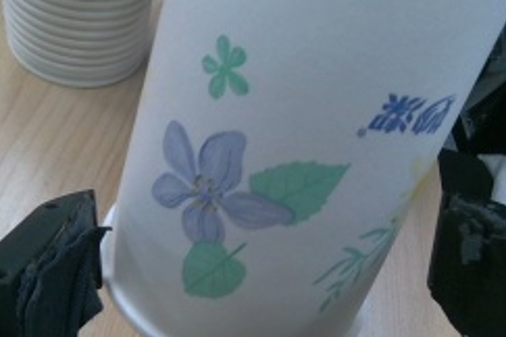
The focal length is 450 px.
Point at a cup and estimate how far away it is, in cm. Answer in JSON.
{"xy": [76, 3], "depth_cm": 19.7}
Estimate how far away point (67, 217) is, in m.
0.09
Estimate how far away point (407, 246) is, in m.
0.24
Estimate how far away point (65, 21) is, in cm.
20.4
